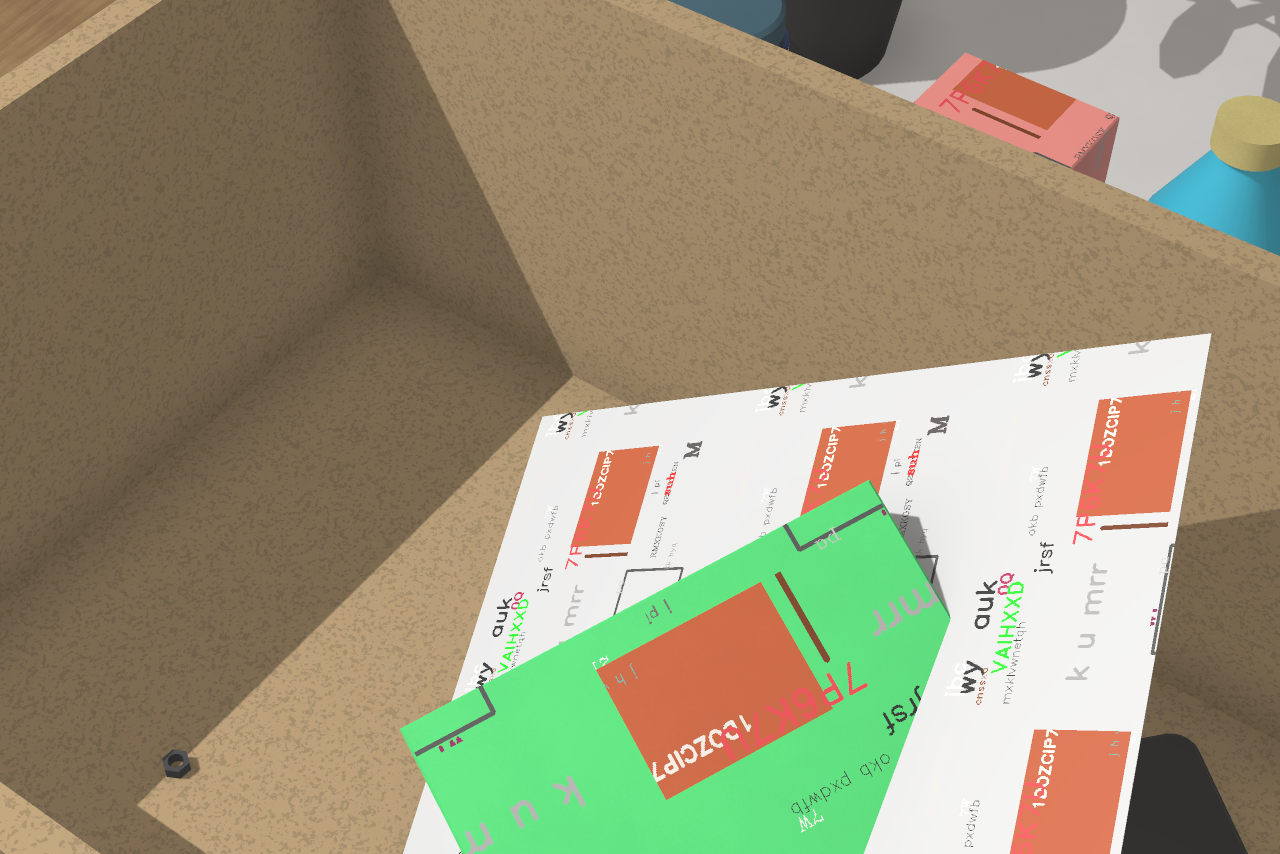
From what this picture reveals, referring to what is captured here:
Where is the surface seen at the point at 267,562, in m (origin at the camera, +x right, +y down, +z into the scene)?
(-0.159, 0.058, 0.849)

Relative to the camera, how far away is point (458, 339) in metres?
0.940

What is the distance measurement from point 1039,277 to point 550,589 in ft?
0.712

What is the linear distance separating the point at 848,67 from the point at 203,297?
0.390 metres

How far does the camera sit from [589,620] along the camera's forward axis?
73.9 cm

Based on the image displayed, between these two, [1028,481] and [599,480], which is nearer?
[1028,481]

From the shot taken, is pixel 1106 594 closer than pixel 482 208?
Yes

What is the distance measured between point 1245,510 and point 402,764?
0.334 m

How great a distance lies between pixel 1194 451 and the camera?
719 mm

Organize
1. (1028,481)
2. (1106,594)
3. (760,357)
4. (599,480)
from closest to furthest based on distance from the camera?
(1106,594), (1028,481), (599,480), (760,357)

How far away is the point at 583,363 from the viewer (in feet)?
2.997

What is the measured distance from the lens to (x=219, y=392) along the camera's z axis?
0.899 meters

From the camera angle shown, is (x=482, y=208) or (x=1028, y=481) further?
(x=482, y=208)

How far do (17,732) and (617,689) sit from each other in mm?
296

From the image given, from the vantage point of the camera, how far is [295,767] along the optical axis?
78.0 centimetres

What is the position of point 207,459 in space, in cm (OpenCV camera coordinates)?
(-19.3, 1.4, 88.9)

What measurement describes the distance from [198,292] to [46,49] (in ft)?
0.483

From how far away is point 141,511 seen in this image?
0.868 m

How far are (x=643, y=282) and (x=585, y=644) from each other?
0.260m

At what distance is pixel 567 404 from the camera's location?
2.993 ft

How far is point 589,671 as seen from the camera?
0.623m

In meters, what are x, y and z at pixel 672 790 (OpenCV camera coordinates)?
(0.010, 0.112, 0.613)

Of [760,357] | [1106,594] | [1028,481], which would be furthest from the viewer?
[760,357]
